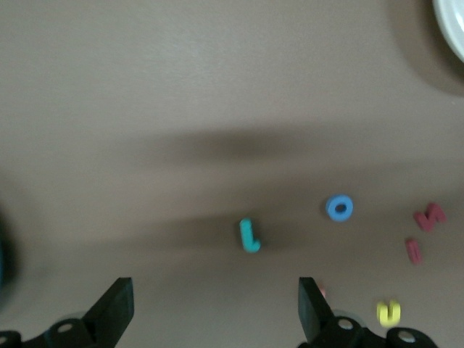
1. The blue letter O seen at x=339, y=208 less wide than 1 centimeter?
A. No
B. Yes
A
